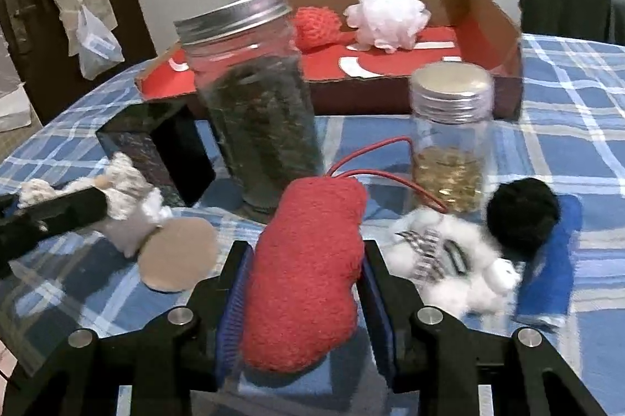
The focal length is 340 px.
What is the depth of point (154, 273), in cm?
17.9
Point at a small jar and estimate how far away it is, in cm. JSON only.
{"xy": [452, 143], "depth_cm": 14.5}
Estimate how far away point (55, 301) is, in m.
0.174
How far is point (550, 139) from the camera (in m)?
0.202
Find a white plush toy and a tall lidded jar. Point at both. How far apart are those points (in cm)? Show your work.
White plush toy: at (460, 270), depth: about 13.2 cm
Tall lidded jar: at (261, 110), depth: about 15.9 cm
Difference in the image plane: about 11.3 cm
Depth difference = 15.9 - 13.2 = 2.7 cm
Straight-line distance = sqrt(difference in the image plane^2 + depth difference^2) = sqrt(11.3^2 + 2.7^2) = 11.6 cm
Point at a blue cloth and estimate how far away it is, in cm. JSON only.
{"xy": [551, 270], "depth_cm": 11.7}
